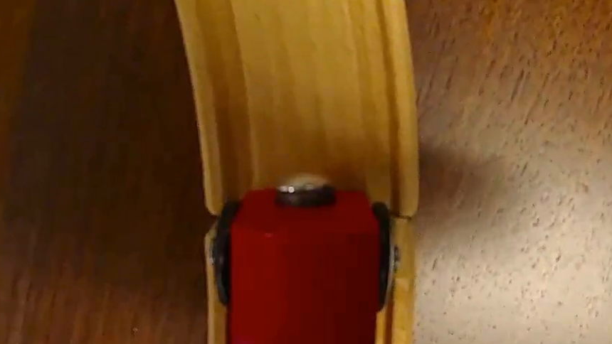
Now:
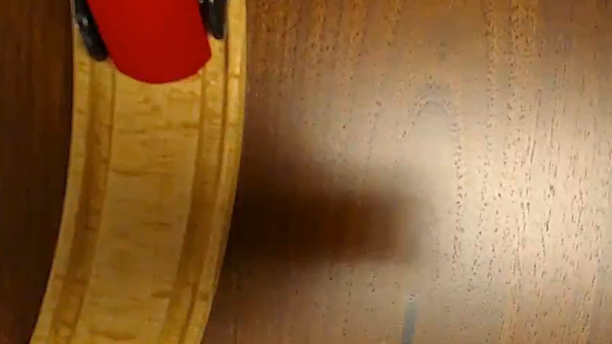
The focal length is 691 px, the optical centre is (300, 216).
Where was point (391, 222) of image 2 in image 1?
out of view
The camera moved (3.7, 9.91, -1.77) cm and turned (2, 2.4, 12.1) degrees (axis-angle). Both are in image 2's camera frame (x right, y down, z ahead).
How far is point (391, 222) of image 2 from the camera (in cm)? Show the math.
In image 1: out of view, so can't triangulate
Depth ≈ 17.9 cm
